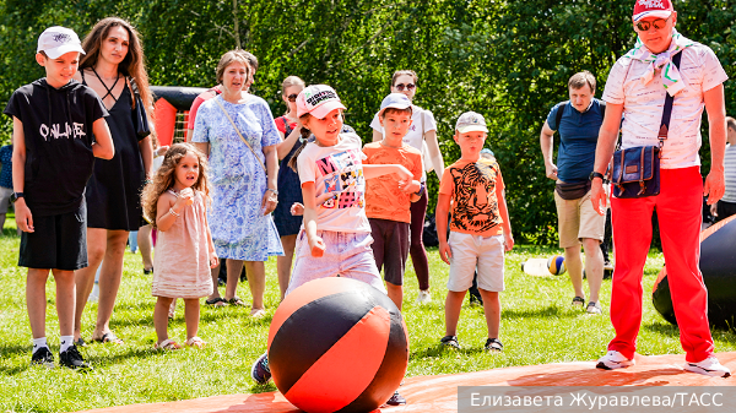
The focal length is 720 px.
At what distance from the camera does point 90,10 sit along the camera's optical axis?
70.6 feet

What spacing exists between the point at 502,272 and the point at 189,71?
17328mm

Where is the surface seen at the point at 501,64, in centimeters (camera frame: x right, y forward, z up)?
(354, 1928, 379)

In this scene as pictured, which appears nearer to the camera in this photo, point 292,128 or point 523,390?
point 523,390

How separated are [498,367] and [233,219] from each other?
307 centimetres

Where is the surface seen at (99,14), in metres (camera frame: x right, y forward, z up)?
(-7.99, 21.58, 5.74)

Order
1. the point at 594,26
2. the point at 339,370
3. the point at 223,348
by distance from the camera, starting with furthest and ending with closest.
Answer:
1. the point at 594,26
2. the point at 223,348
3. the point at 339,370

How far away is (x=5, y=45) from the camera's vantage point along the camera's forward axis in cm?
2377

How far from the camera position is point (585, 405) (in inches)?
154

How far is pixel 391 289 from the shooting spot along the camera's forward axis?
5.94 m

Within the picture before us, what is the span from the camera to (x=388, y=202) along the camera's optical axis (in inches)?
234

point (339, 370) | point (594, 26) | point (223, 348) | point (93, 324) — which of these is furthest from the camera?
point (594, 26)

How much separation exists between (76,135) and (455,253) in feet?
9.65

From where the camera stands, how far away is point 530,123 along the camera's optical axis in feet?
63.8

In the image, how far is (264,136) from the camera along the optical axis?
7.10 meters

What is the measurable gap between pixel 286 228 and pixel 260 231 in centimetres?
78

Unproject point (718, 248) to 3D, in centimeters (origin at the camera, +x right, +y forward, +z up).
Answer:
(304, 628, -36)

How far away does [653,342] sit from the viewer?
19.4ft

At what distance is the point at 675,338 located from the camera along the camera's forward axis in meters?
6.11

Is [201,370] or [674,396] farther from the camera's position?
[201,370]

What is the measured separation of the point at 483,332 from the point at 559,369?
1.68 metres

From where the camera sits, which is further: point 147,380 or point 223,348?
point 223,348

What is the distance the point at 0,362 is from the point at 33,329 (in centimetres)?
40
